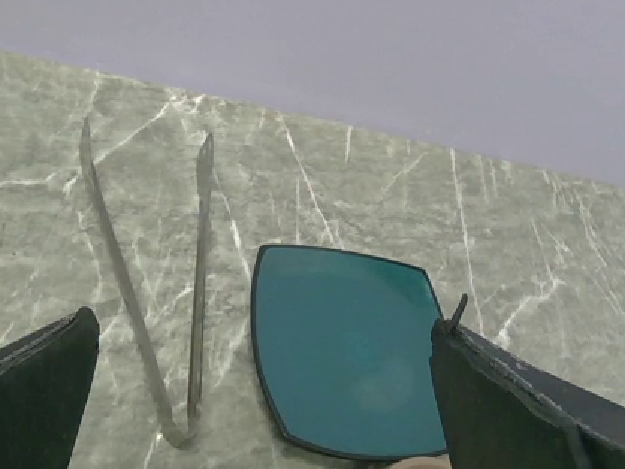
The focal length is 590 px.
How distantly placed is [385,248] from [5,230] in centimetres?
34.2

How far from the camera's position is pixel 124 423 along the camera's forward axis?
372mm

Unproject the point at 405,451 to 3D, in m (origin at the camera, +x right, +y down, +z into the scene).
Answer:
(0.069, 0.161, 0.429)

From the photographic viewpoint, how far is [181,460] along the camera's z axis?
373 mm

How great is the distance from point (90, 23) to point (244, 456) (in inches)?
15.96

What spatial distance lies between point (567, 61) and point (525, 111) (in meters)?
0.074

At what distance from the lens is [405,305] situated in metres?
0.526

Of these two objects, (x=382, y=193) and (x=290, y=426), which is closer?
(x=290, y=426)

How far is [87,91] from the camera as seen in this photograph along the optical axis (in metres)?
0.541

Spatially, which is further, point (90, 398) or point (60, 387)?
point (90, 398)

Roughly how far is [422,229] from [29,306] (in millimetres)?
398

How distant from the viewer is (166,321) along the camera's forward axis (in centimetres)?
43.1

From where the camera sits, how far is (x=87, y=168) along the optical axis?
1.597 feet

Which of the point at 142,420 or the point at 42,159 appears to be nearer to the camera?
the point at 142,420

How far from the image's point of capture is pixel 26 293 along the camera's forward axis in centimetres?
39.7

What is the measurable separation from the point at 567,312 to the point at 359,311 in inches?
11.19

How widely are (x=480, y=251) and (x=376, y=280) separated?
179mm

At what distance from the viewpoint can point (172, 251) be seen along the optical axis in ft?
1.552

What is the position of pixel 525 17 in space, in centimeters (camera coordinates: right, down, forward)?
(22.2, -22.7, 62.9)

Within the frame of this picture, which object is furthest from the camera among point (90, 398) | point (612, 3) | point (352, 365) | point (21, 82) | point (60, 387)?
point (612, 3)

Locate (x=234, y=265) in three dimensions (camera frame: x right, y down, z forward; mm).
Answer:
(-67, 26, 491)

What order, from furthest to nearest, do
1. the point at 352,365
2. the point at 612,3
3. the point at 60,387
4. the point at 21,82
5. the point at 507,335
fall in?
the point at 612,3
the point at 507,335
the point at 21,82
the point at 352,365
the point at 60,387

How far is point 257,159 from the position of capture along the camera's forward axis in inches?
23.09
